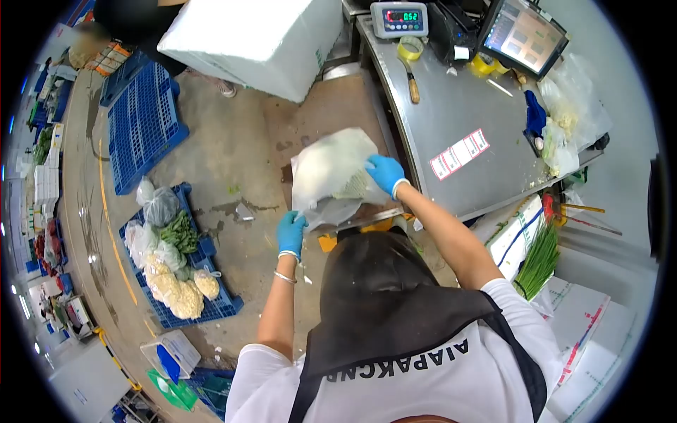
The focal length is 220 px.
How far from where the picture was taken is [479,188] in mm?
621

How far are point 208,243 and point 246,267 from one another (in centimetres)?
35.0

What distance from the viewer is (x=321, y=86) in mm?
809

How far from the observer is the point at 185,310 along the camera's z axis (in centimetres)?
116.9

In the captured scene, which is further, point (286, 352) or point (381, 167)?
point (381, 167)

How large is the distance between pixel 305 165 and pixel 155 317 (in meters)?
2.361

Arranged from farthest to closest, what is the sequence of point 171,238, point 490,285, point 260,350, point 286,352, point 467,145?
point 171,238 → point 467,145 → point 286,352 → point 260,350 → point 490,285

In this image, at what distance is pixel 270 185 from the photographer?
1419mm

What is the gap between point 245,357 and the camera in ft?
0.907

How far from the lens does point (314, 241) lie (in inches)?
57.66

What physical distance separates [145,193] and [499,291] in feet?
7.044

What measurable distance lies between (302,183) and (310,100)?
0.409 meters

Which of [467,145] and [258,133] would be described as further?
[258,133]

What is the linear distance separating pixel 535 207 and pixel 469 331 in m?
1.068

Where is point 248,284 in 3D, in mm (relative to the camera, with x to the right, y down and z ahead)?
(-644, 565, 1467)

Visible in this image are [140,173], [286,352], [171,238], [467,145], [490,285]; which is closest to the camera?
[490,285]

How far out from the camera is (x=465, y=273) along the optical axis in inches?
12.94

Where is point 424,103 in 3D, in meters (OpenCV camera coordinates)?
(0.293, -0.343, 0.600)

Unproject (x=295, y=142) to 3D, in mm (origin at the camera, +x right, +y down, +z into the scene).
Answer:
(-155, -269, 833)

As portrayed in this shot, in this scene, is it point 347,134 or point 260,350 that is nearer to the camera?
point 260,350

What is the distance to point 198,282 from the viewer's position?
1224 millimetres

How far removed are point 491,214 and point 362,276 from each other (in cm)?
92.2

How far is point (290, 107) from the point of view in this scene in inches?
32.38
